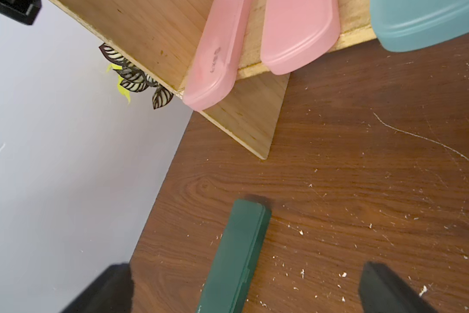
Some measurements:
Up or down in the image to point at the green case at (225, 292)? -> Down.
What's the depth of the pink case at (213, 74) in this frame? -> About 327mm.
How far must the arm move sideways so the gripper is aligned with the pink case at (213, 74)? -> 27mm to the left.
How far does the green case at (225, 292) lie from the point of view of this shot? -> About 431mm.
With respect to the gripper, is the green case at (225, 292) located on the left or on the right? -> Left.
